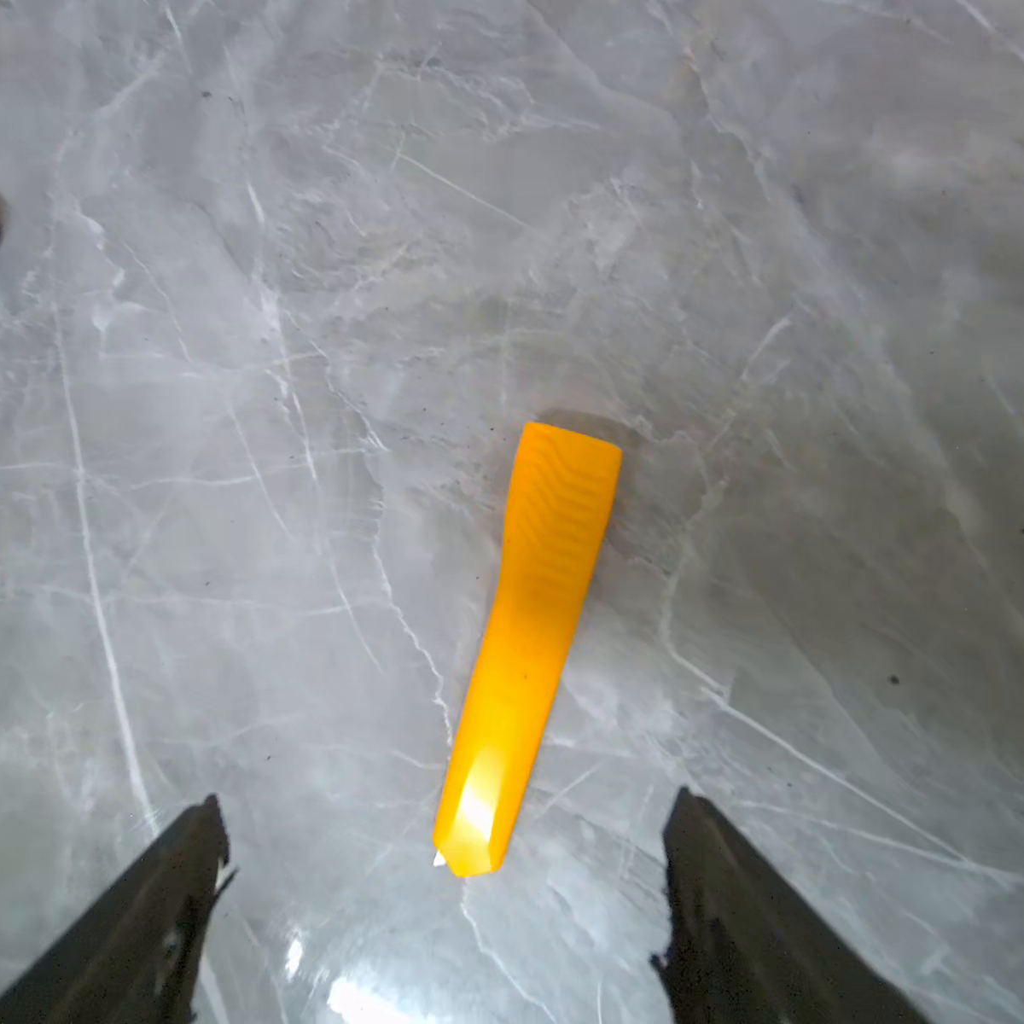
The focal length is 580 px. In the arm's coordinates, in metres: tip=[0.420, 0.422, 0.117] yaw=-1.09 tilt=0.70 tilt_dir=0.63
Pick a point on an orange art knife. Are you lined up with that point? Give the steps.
Orange art knife: at (530, 637)
Where the gripper would land if it went straight down: (469, 748)
Error right in the picture ≈ 0.020 m
Error up in the picture ≈ 0.032 m
Picture right, in the arm's axes = (cos(yaw), sin(yaw)) = (cos(-1.09), sin(-1.09)) = (0.462, -0.887)
Picture up, in the arm's axes = (-sin(yaw), cos(yaw)) = (0.887, 0.462)
Move = error right × picture right + error up × picture up = 0.020 × (0.462, -0.887) + 0.032 × (0.887, 0.462) = (0.038, -0.003) m
New position = tip + move = (0.420, 0.422) + (0.038, -0.003) = (0.458, 0.419) m
Length of the move = √(0.038² + (-0.003)²) = 0.038 m
Lined up (within 0.02 m)? 0.038 ≥ 0.02, so no
